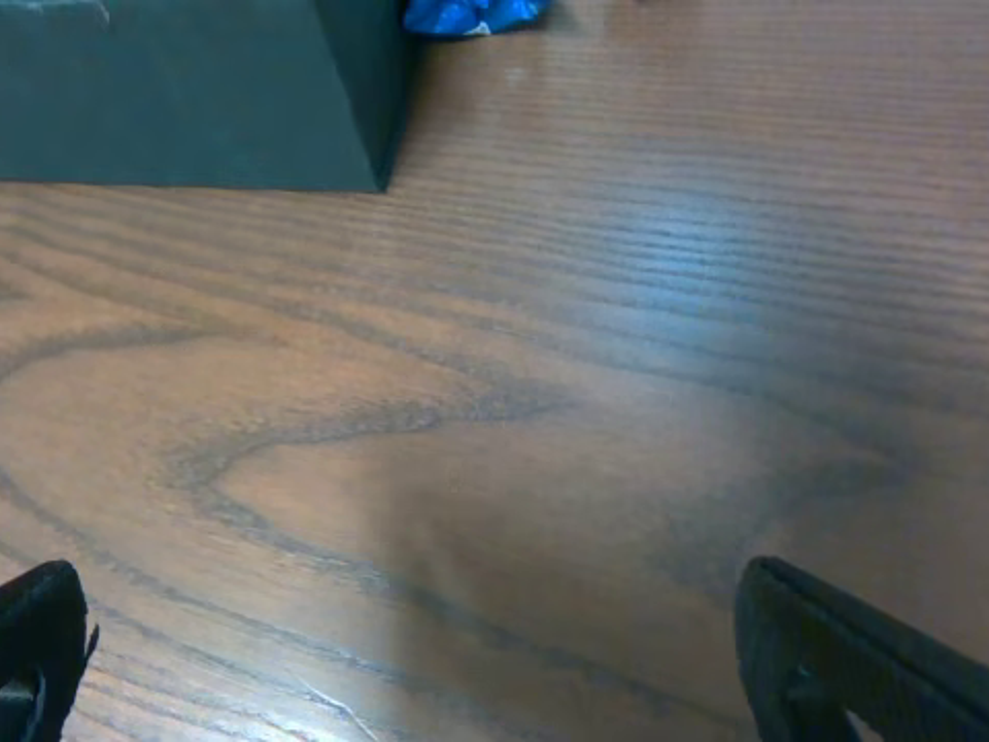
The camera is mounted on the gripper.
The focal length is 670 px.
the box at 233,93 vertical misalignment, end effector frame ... 2.5 inches up.
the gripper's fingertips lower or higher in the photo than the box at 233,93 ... Lower.
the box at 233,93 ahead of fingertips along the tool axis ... 5.4 inches.
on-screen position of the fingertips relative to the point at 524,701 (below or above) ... Above.
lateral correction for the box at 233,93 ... Left.
